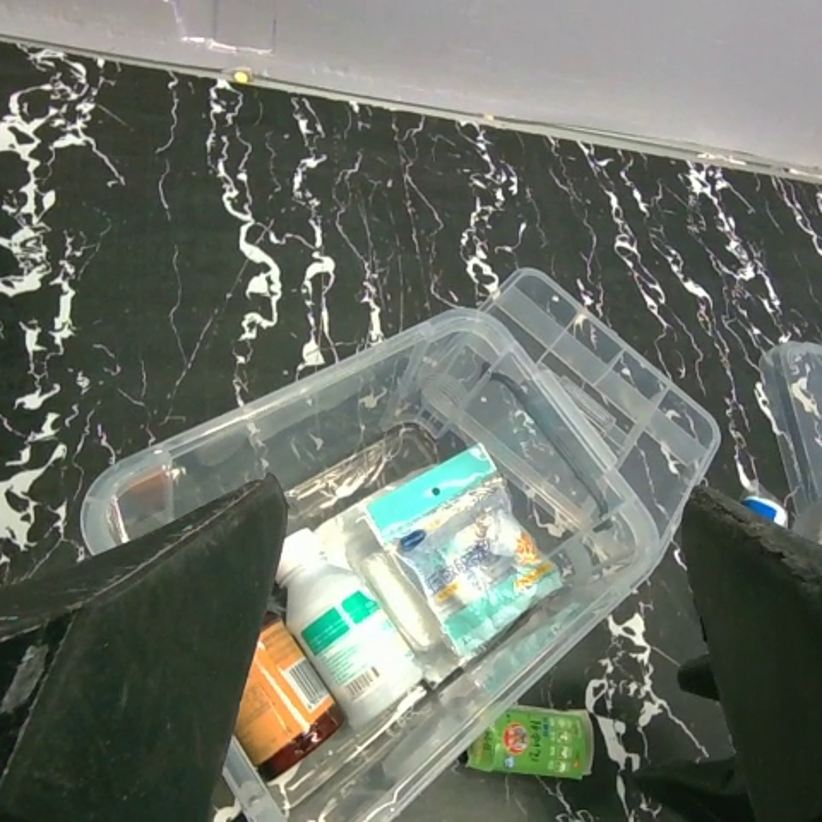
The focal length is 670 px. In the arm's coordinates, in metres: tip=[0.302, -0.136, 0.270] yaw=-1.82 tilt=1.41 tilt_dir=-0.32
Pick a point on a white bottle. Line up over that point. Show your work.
White bottle: pixel (350, 636)
Going straight down, the gripper lands at: (310, 664)
Error right in the picture ≈ 0.015 m
Error up in the picture ≈ 0.013 m
Picture right, in the arm's axes = (cos(yaw), sin(yaw)) = (cos(-1.82), sin(-1.82)) = (-0.247, -0.969)
Picture up, in the arm's axes = (-sin(yaw), cos(yaw)) = (0.969, -0.247)
Move = error right * picture right + error up * picture up = 0.015 * (-0.247, -0.969) + 0.013 * (0.969, -0.247) = (0.009, -0.018) m
Goal = tip + move = (0.302, -0.136) + (0.009, -0.018) = (0.311, -0.154) m
Distance to move = sqrt(0.009^2 + (-0.018)^2) = 0.02012 m
Lined up before the move (within 0.02 m)? 0.02012 >= 0.02, so no
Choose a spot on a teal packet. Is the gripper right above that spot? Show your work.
Teal packet: pixel (468, 548)
Going straight down, the gripper lands at: (310, 664)
Error right in the picture ≈ 0.075 m
Error up in the picture ≈ 0.065 m
Picture right, in the arm's axes = (cos(yaw), sin(yaw)) = (cos(-1.82), sin(-1.82)) = (-0.247, -0.969)
Picture up, in the arm's axes = (-sin(yaw), cos(yaw)) = (0.969, -0.247)
Move = error right * picture right + error up * picture up = 0.075 * (-0.247, -0.969) + 0.065 * (0.969, -0.247) = (0.044, -0.089) m
Goal = tip + move = (0.302, -0.136) + (0.044, -0.089) = (0.346, -0.225) m
Distance to move = sqrt(0.044^2 + (-0.089)^2) = 0.099 m
Lined up (within 0.02 m)? 0.099 >= 0.02, so no
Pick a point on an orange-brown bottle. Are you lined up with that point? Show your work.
Orange-brown bottle: pixel (279, 694)
Going straight down, the gripper lands at: (310, 664)
Error right in the picture ≈ -0.014 m
Error up in the picture ≈ -0.016 m
Picture right, in the arm's axes = (cos(yaw), sin(yaw)) = (cos(-1.82), sin(-1.82)) = (-0.247, -0.969)
Picture up, in the arm's axes = (-sin(yaw), cos(yaw)) = (0.969, -0.247)
Move = error right * picture right + error up * picture up = -0.014 * (-0.247, -0.969) + (-0.016) * (0.969, -0.247) = (-0.012, 0.018) m
Goal = tip + move = (0.302, -0.136) + (-0.012, 0.018) = (0.290, -0.118) m
Distance to move = sqrt((-0.012)^2 + 0.018^2) = 0.022 m
Lined up (within 0.02 m)? 0.022 >= 0.02, so no
